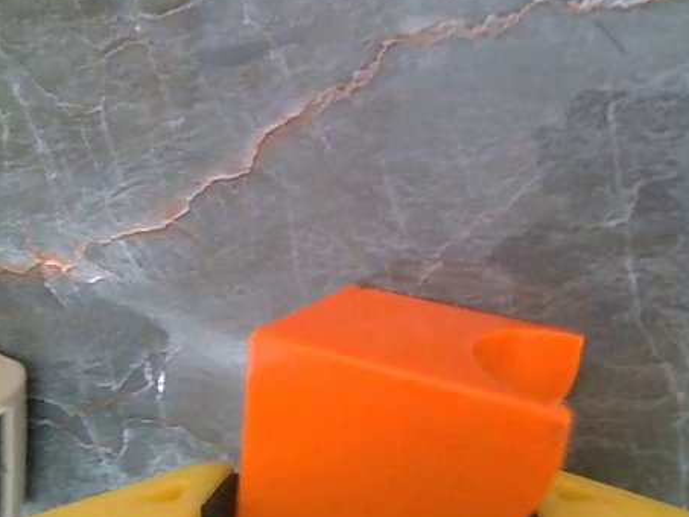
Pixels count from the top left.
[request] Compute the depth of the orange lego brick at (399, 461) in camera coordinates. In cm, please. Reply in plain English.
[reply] 6.6 cm, roughly.
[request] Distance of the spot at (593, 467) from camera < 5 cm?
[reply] no
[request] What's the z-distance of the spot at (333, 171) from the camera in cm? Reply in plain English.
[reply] The depth is 10.0 cm.
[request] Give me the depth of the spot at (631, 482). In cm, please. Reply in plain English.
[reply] Roughly 8.7 cm.
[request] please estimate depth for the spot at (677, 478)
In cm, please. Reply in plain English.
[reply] Roughly 8.4 cm from the viewpoint.
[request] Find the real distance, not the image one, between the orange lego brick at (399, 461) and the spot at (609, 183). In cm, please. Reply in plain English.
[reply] It's about 4.8 cm.
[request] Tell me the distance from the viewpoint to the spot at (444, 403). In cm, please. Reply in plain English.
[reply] Depth: 6.4 cm.
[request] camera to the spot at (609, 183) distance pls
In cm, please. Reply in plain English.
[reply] 8.2 cm, roughly.
